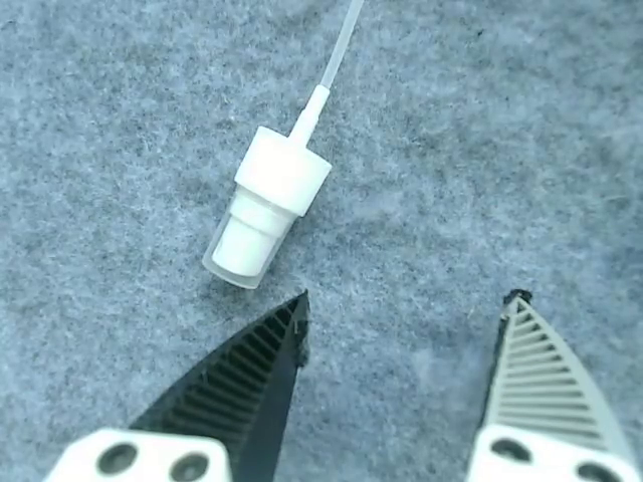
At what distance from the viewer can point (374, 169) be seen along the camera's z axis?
5.24 inches

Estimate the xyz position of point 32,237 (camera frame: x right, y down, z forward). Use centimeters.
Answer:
(-9.5, -0.1, 14.9)

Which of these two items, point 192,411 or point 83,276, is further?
point 83,276

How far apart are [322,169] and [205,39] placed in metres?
0.062

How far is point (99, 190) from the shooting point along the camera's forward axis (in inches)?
5.77

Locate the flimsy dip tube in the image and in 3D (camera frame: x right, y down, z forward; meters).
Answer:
(340, 48), at (0.006, -0.058, 0.136)

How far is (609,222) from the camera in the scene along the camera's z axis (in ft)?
0.403

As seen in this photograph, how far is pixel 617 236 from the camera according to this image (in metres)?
0.122

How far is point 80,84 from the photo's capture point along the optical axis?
14.9 cm

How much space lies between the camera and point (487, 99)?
12.9cm

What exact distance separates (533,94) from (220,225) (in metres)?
0.097

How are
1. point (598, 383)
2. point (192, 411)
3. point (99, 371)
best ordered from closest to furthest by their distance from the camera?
1. point (192, 411)
2. point (598, 383)
3. point (99, 371)

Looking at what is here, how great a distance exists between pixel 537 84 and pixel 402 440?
0.350 ft

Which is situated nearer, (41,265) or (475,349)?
(475,349)

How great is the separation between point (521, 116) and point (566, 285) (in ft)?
0.158

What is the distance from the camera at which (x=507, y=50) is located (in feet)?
0.423

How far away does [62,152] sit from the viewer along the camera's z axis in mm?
149

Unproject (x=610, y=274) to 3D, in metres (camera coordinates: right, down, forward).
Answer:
(0.078, 0.009, 0.122)
